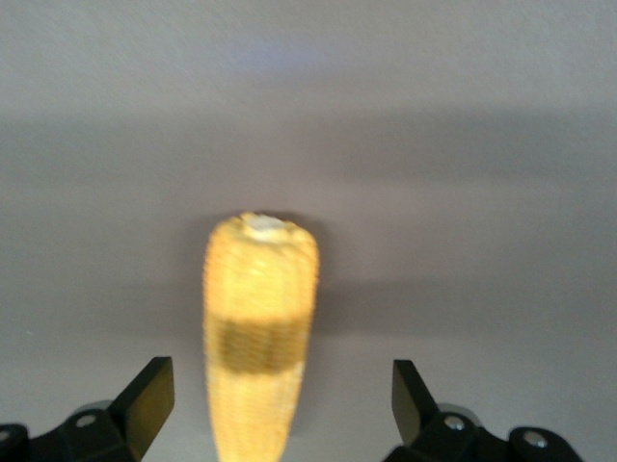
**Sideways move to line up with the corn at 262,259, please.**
Left: 0.9 cm.

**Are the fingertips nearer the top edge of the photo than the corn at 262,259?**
No.

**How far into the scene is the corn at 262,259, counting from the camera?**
15.3 cm.

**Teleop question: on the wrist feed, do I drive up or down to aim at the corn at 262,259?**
Up.

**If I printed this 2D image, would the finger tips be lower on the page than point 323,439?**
No.

